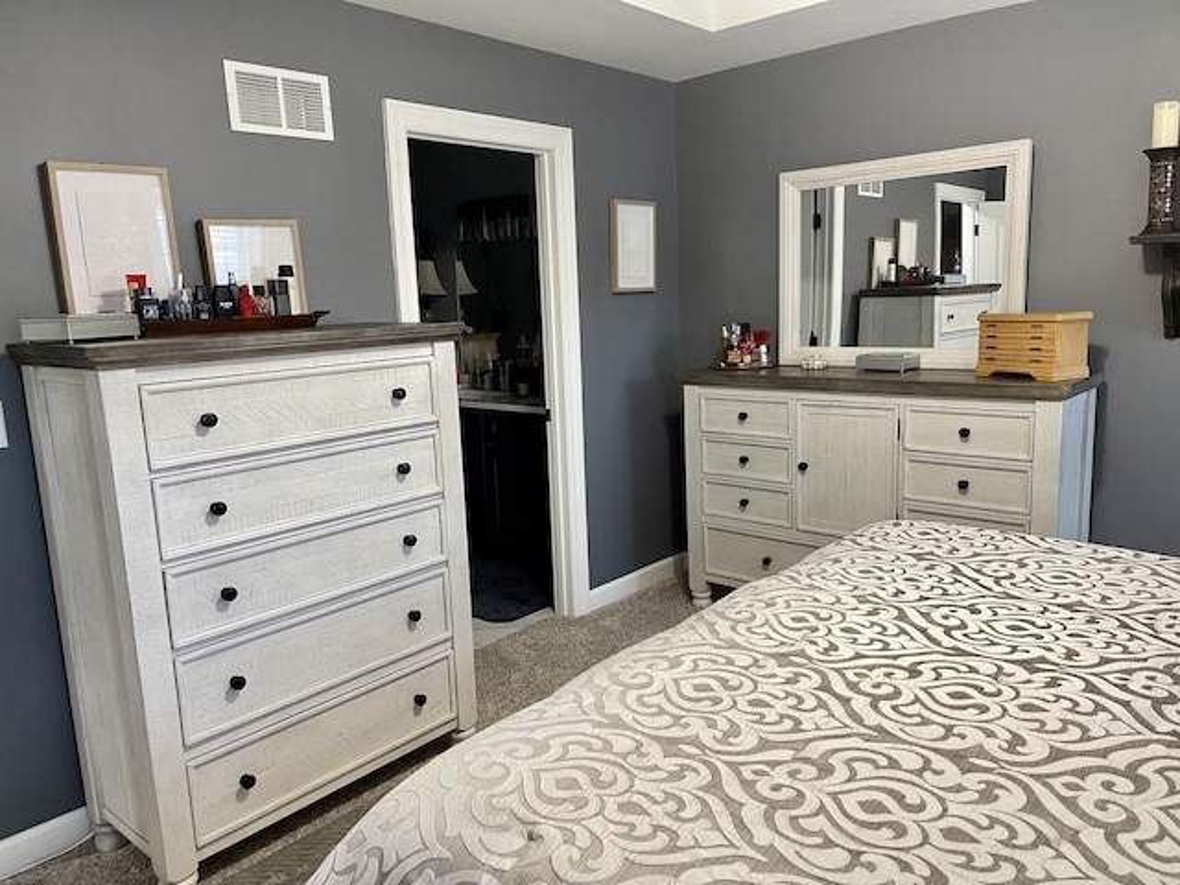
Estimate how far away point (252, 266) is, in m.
2.570
